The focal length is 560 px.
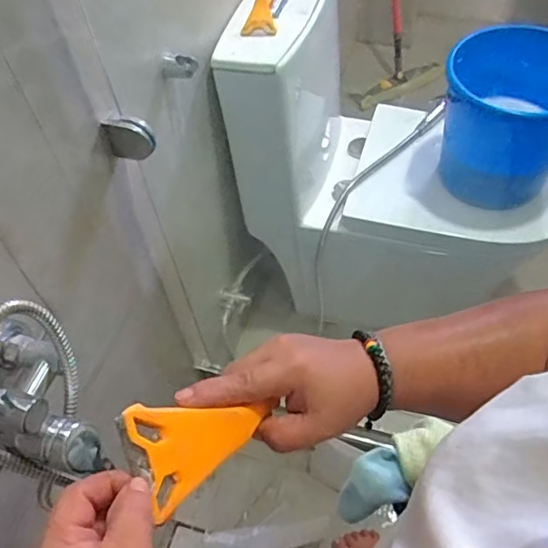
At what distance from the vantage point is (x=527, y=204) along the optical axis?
104.0 centimetres

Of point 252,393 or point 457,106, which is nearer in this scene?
point 252,393

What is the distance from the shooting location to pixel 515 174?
1019mm

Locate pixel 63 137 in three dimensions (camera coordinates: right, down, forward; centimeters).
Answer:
(-23.2, -15.1, 62.5)

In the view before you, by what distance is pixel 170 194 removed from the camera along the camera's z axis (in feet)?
3.050

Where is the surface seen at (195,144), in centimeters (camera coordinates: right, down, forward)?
(-12.9, -21.5, 92.7)

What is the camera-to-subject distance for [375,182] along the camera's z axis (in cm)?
111.7

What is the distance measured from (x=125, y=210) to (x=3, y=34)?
0.971 ft

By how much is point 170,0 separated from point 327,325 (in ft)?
2.747

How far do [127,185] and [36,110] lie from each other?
19.4cm

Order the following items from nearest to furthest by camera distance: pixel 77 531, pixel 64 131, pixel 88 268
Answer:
pixel 77 531 < pixel 64 131 < pixel 88 268

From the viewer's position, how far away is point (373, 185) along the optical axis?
1110mm

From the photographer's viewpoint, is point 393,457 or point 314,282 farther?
point 314,282

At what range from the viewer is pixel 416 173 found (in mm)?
1125

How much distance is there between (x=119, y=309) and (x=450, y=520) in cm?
61.8

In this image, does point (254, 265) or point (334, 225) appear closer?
point (334, 225)

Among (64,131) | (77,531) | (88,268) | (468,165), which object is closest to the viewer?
(77,531)

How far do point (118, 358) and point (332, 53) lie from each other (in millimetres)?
786

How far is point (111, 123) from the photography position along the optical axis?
67.7 centimetres

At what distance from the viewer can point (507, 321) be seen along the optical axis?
38.2 centimetres

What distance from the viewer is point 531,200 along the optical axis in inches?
40.84

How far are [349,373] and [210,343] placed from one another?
0.838 m

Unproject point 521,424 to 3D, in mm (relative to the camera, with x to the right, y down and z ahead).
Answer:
(124, 75, 275)
